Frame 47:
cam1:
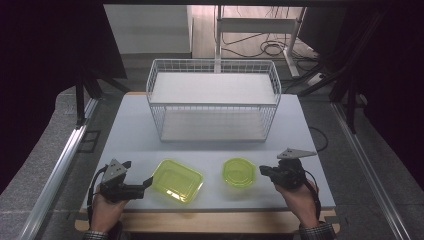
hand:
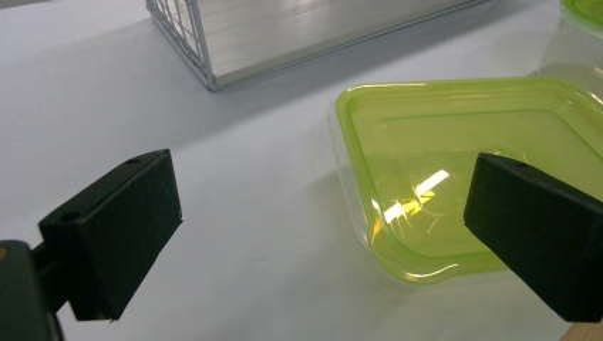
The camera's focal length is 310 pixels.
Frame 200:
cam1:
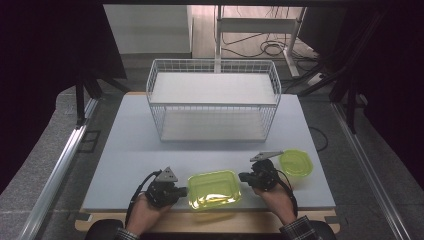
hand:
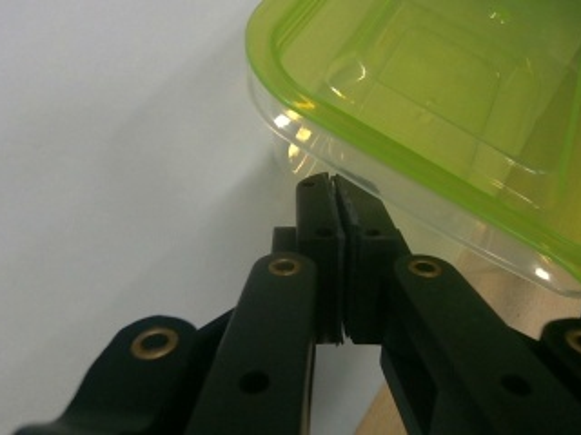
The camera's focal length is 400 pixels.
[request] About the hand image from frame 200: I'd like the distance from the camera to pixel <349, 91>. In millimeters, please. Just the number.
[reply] 162
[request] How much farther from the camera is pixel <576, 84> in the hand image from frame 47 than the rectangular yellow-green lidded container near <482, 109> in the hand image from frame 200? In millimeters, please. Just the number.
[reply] 68
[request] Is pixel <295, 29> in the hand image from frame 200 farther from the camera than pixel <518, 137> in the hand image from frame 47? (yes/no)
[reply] no
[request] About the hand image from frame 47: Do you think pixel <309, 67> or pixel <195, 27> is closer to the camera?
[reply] pixel <195, 27>
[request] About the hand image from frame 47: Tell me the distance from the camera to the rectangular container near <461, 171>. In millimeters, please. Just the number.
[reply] 203
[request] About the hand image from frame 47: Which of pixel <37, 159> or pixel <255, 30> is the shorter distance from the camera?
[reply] pixel <37, 159>
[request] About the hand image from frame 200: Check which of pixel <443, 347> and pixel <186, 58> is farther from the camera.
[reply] pixel <186, 58>
